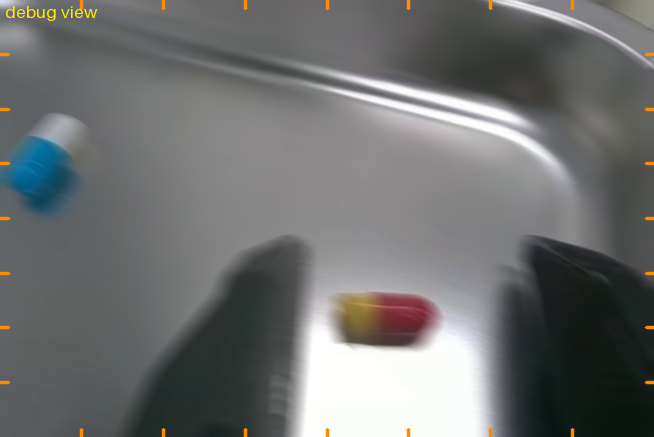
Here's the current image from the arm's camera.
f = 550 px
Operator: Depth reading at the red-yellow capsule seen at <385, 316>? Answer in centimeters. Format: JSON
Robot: {"estimate_cm": 9.7}
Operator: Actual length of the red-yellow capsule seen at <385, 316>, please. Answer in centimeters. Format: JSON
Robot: {"estimate_cm": 1.7}
